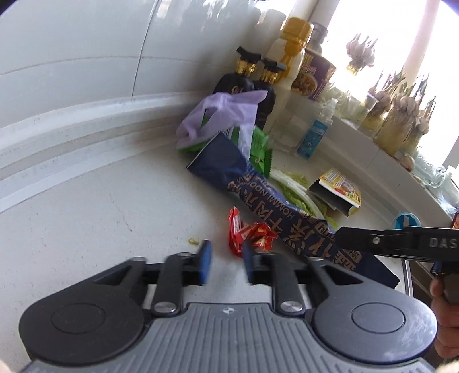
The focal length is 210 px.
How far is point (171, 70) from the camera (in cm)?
21.2
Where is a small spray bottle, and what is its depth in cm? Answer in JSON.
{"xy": [308, 145], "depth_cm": 37.2}
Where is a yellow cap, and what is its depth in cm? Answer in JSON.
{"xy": [295, 27], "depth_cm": 25.6}
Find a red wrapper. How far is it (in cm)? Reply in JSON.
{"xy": [262, 236], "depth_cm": 16.8}
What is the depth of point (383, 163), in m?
0.34
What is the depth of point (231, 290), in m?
0.15
